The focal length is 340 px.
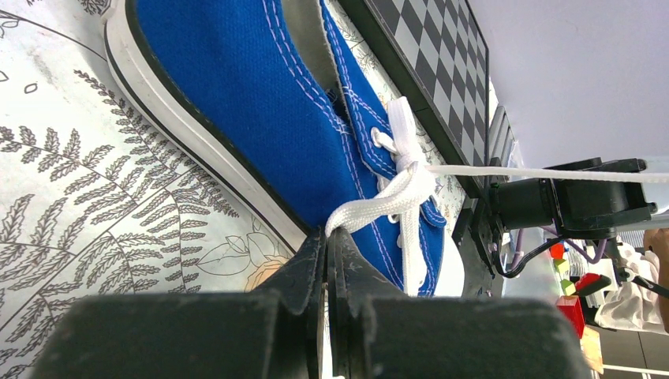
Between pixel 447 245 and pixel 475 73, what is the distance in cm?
33.2

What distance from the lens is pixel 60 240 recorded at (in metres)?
0.102

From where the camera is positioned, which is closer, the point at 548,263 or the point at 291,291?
the point at 291,291

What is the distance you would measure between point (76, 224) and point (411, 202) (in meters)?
0.119

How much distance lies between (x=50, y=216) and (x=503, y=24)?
70.5 cm

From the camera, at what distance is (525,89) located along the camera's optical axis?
0.646 metres

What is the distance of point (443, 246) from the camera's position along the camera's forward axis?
218mm

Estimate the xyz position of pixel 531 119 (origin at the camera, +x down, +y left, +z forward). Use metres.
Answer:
(-0.146, -0.389, 0.671)

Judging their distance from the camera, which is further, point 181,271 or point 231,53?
point 181,271

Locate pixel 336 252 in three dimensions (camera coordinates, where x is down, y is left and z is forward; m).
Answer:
(0.019, 0.000, 0.110)

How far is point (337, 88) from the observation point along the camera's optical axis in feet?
0.475

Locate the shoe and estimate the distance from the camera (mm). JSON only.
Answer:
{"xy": [293, 127], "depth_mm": 123}

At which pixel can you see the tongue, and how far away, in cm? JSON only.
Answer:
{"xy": [310, 39], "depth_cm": 13.4}

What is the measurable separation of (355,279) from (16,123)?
0.110m

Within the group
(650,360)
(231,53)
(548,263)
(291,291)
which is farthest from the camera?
(650,360)

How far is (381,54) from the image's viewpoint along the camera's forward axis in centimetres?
28.2

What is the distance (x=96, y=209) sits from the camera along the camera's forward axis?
0.365 ft

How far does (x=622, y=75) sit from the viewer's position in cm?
56.9

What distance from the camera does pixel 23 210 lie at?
9.7cm
